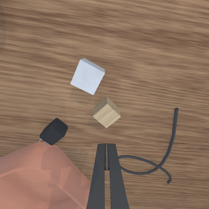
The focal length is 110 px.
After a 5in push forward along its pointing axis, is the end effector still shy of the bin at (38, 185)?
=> nope
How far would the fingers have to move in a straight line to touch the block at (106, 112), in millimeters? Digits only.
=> 65
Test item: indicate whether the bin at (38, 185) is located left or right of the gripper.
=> left
